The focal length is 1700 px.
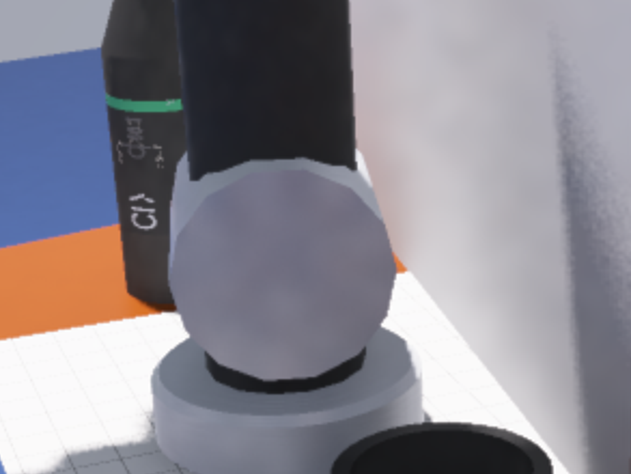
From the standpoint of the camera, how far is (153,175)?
0.932 meters

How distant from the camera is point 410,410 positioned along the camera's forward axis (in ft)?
2.493

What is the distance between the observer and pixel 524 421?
789mm

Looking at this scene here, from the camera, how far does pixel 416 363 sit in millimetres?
777

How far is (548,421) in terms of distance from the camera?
0.757m

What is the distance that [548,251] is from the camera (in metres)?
0.730
